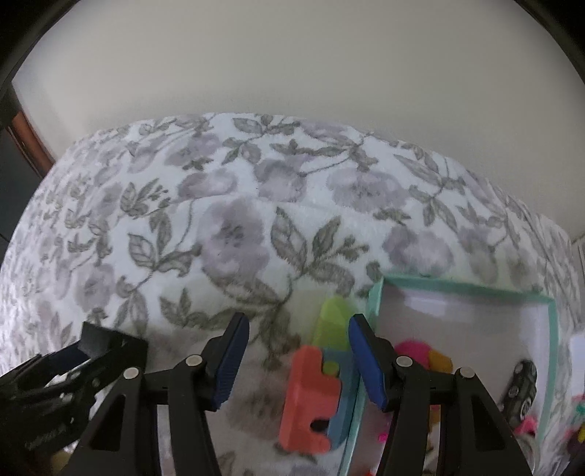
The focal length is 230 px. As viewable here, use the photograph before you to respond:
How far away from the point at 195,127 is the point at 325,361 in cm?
32.8

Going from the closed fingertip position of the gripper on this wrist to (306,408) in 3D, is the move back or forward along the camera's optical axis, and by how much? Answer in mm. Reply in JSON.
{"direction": "back", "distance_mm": 18}

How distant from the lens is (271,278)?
0.17 meters

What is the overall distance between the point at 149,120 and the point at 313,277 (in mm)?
424

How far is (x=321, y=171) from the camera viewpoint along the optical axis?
211 mm

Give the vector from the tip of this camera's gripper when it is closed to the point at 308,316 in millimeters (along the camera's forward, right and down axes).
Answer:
(25, 7, 4)

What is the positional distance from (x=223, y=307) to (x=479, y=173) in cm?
35.3

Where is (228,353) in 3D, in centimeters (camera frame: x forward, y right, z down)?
(8.3, -2.8, 3.9)

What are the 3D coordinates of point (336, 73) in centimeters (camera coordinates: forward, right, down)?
(20.3, 4.8, -22.4)

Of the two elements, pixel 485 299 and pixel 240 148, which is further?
pixel 240 148

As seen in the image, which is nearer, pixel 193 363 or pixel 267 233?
pixel 193 363

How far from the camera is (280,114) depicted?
0.888ft

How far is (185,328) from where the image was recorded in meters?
0.15

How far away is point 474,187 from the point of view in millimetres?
207

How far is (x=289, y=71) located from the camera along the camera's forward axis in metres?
0.21

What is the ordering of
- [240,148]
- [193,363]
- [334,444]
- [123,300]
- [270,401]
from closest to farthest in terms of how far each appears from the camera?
1. [193,363]
2. [334,444]
3. [270,401]
4. [123,300]
5. [240,148]

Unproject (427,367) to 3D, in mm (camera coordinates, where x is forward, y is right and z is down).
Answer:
(99, 73, 61)

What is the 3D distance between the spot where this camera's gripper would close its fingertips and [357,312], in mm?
48

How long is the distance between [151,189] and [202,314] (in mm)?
167

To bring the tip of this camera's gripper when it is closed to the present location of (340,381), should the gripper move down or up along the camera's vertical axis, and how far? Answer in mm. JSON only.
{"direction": "down", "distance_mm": 37}

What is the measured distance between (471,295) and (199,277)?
0.22m

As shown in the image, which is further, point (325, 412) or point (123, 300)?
point (123, 300)

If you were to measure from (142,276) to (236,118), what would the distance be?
0.24 meters

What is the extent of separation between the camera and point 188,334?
0.486 ft

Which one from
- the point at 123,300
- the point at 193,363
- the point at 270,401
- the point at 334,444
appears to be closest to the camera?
the point at 193,363

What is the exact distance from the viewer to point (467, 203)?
0.20 m

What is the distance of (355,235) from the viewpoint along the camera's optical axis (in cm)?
17.6
